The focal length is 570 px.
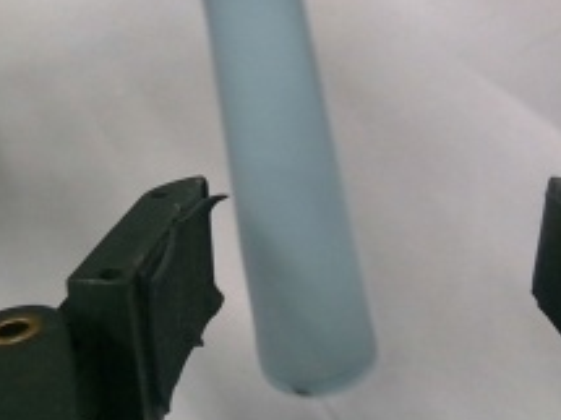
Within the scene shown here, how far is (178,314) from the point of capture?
0.088 m

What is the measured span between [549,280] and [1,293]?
0.637ft

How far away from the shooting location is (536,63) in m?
0.254

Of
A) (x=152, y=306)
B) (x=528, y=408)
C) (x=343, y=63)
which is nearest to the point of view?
(x=152, y=306)

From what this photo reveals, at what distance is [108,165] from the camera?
0.253 meters

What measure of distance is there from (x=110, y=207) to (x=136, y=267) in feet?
0.554

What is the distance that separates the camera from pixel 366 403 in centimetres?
17.3

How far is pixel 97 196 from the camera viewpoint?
0.243m

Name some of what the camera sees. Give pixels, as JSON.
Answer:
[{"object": "handle", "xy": [283, 152]}]

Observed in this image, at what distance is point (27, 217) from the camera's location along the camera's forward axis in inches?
9.49

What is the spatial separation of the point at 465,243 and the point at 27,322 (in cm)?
16.1

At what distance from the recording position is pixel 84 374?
0.246 ft

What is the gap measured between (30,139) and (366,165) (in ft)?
0.514

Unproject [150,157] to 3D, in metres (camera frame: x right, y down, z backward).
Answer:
(-0.056, -0.023, -0.252)

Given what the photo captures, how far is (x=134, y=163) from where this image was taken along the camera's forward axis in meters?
0.252

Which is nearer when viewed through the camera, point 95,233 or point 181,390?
point 181,390

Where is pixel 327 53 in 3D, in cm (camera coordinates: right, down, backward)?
(2.4, -7.8, -28.0)

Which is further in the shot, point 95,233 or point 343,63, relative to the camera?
point 343,63
